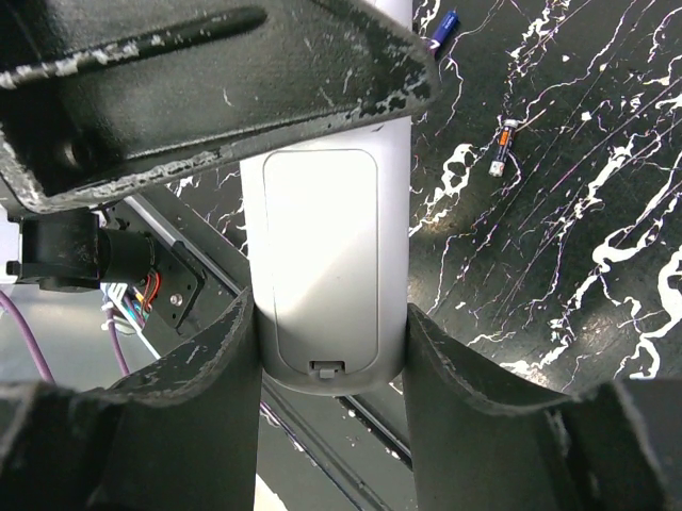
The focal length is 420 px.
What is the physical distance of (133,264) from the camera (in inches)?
18.49

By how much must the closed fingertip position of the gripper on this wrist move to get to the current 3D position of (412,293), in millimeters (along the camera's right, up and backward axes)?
(59, -9, -202)

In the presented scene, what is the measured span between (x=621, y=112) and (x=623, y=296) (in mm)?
129

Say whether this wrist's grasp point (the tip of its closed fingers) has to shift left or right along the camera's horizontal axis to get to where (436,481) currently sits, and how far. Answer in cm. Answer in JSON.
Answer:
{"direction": "right", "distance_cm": 2.2}

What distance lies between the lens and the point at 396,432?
354mm

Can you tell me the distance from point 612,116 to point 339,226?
0.931 ft

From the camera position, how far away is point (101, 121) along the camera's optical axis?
84 millimetres

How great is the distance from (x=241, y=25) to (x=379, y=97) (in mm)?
28

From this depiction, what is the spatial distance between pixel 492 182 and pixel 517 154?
2.7 centimetres

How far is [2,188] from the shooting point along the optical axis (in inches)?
3.09

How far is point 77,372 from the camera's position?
0.564 meters

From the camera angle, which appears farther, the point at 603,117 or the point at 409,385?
the point at 603,117

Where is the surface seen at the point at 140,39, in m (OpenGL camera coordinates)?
(-0.036, 0.039, -0.073)

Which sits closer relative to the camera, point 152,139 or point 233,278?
point 152,139

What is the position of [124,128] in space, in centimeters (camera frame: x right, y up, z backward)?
(-4.5, 2.7, -8.5)

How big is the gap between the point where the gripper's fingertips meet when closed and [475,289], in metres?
0.207

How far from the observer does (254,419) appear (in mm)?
100

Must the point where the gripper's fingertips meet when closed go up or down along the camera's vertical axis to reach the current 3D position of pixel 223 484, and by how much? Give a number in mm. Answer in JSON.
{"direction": "down", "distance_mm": 23}

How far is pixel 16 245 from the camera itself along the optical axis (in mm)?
360

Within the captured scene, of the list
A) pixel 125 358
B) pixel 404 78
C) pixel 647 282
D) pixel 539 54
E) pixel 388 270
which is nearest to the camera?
pixel 404 78

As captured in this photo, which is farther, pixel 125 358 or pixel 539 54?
pixel 125 358

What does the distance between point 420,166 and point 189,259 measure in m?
0.282

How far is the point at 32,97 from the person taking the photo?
0.254ft

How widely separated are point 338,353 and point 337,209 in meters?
0.040

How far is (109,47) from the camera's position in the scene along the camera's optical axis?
72 millimetres

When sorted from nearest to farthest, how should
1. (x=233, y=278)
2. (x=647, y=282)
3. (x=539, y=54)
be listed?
(x=647, y=282) < (x=539, y=54) < (x=233, y=278)

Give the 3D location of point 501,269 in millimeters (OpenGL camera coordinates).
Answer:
(120, -8, -319)
